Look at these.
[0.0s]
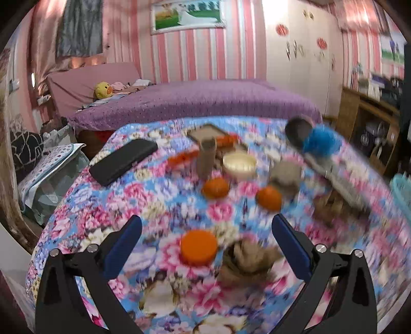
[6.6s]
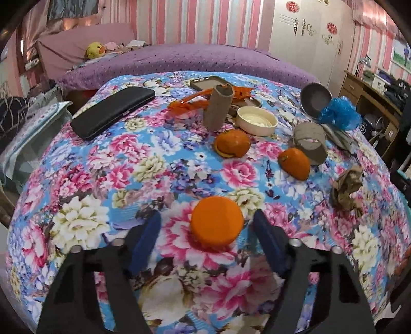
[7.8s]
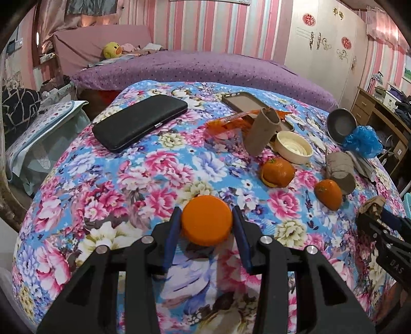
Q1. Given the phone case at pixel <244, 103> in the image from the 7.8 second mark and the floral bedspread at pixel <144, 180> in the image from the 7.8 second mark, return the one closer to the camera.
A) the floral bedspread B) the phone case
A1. A)

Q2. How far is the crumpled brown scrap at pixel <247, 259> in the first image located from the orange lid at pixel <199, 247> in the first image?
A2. 0.2 feet

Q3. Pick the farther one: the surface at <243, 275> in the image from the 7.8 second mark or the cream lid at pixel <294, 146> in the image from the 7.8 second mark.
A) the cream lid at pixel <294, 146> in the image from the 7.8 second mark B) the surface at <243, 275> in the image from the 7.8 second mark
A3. A)

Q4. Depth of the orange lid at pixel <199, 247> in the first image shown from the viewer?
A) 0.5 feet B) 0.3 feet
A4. A)

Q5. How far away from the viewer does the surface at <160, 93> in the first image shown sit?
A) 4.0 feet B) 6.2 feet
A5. A)

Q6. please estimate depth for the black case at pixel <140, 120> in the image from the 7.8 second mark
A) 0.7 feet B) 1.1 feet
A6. A)

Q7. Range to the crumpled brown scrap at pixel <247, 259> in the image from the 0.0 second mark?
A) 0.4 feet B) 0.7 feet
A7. A)

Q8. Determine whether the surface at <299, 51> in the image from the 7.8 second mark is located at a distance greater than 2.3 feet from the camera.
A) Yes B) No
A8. A)

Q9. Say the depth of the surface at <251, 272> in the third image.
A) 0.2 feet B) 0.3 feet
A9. A)

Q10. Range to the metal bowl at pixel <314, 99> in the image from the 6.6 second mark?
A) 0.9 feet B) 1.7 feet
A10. A)

